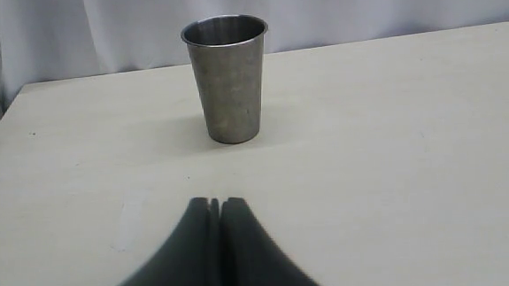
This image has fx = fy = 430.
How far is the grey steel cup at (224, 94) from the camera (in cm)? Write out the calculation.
Actual size ≈ 13.9 cm
Opposite edges: (224, 16), (224, 143)
Size in pixels = 143 - 16 = 127 px
Depth = focal length · actual size / size in pixels = 430 · 13.9 / 127 = 47.1 cm
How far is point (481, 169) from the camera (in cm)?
40.3
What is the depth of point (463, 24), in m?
0.706
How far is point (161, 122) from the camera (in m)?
0.537
